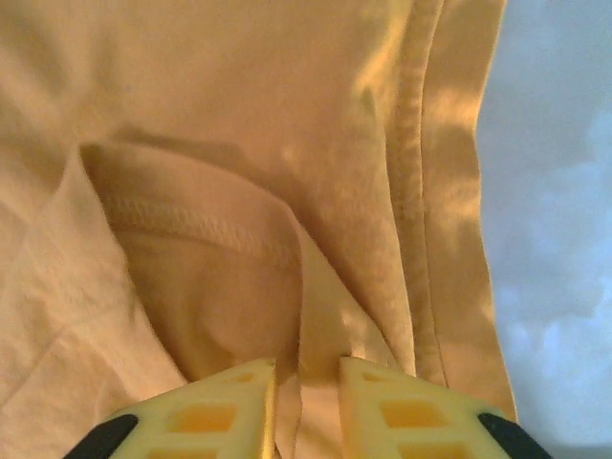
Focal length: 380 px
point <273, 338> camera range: 10.1 cm
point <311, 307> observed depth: 9.2 cm
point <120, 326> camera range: 10.0 cm
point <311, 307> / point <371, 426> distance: 3.5 cm
